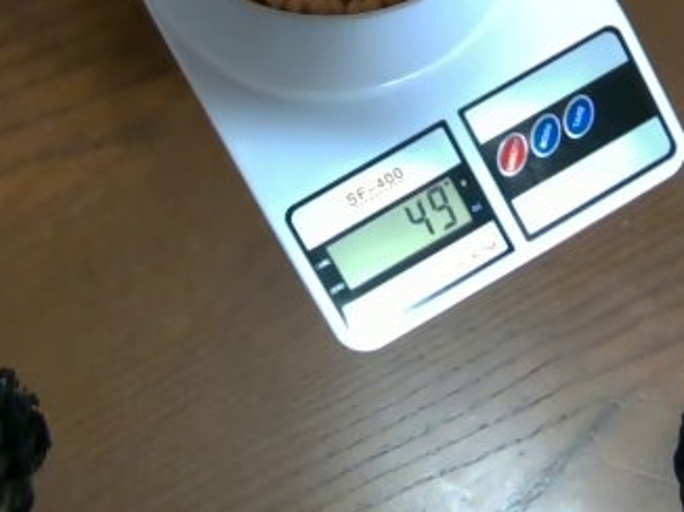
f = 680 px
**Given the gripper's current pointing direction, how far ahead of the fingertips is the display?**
14.9 centimeters

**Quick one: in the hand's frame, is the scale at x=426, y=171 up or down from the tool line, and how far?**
down 3.4 centimeters

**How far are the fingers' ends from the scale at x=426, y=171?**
16.0 centimeters

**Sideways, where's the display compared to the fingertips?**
right 2.5 centimeters

